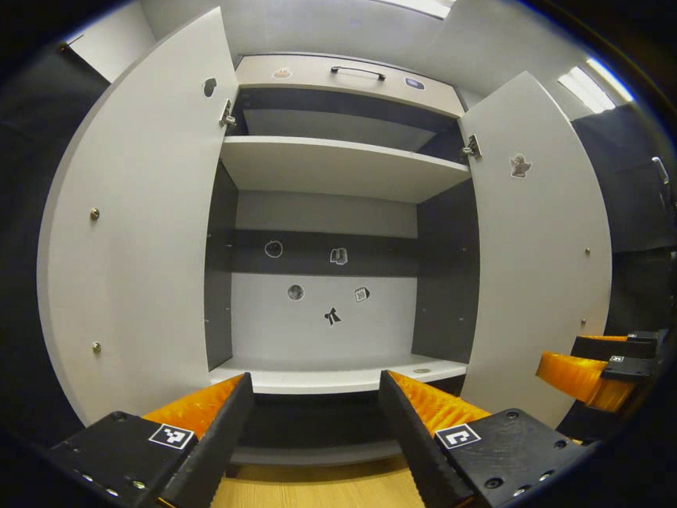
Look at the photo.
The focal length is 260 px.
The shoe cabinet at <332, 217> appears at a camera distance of 540 mm.
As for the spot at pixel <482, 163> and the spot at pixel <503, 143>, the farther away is the spot at pixel <482, 163>.
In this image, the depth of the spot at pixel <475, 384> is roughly 312 mm.
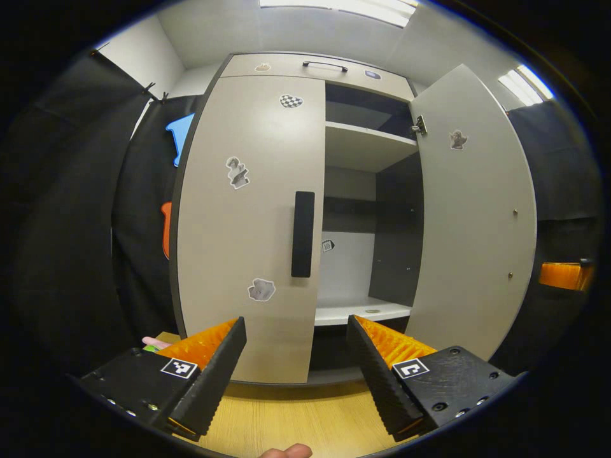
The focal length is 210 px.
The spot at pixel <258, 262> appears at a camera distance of 177 mm.
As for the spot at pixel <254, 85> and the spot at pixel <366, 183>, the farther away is the spot at pixel <366, 183>.
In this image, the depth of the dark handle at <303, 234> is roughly 165 mm.
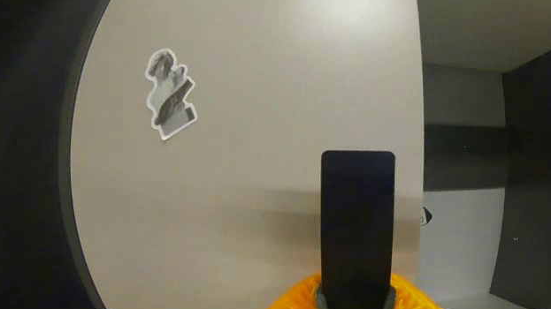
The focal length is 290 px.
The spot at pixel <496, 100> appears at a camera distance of 274 mm.
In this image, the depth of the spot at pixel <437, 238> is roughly 289 mm.
